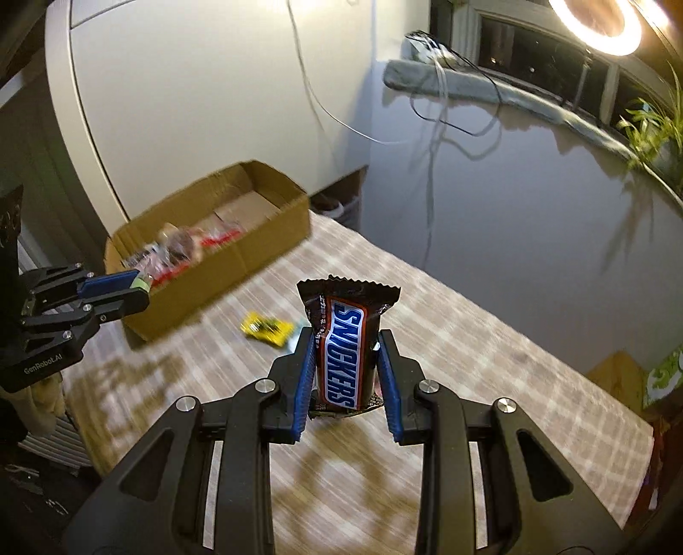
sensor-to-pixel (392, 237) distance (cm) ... 86
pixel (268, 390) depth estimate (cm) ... 7
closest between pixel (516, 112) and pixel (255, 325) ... pixel (255, 325)
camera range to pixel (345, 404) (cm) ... 12
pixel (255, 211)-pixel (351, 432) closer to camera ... pixel (351, 432)
